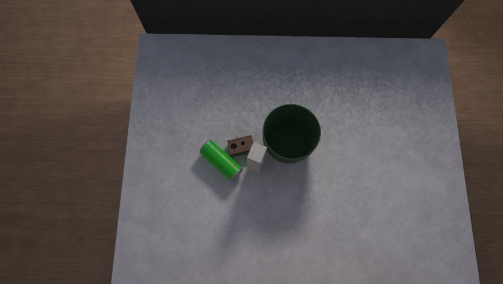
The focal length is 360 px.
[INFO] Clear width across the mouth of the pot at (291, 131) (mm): 154
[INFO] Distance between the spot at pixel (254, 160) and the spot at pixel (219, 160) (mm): 143
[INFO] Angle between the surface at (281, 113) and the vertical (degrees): 6
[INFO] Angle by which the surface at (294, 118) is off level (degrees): 78
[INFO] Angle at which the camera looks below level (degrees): 75
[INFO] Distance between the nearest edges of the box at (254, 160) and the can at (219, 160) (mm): 14
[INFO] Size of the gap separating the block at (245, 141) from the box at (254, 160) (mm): 7
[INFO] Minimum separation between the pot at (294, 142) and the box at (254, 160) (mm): 5
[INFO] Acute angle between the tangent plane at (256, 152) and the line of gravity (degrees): 90
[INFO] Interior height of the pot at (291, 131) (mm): 132
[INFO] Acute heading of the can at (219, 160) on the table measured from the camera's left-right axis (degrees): 43
